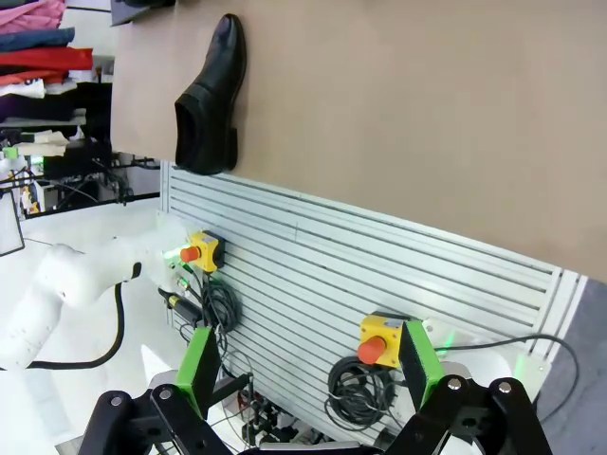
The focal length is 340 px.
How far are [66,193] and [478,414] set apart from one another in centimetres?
378.5

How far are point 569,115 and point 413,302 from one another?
399mm

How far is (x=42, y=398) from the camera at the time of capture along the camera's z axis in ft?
4.47

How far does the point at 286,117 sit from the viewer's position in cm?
48.2

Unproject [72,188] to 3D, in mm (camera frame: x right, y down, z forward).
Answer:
(-2297, -461, 2872)

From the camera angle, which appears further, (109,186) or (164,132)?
(109,186)

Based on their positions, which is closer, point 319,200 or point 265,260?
point 319,200

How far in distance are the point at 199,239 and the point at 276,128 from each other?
1.395 feet

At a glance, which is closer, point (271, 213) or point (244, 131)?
point (244, 131)

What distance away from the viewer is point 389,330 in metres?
0.54

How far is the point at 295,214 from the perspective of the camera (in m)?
0.69

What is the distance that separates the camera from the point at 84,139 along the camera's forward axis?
2.71 meters

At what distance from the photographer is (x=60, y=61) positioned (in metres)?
1.30

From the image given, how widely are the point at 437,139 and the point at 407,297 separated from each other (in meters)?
0.30

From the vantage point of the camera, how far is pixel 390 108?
15.24 inches

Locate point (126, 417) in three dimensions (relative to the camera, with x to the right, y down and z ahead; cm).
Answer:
(-5.2, 5.4, 8.2)

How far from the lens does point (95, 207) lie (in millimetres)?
1035

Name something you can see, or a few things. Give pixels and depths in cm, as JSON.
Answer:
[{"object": "red button", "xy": [377, 338], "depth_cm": 54.6}]
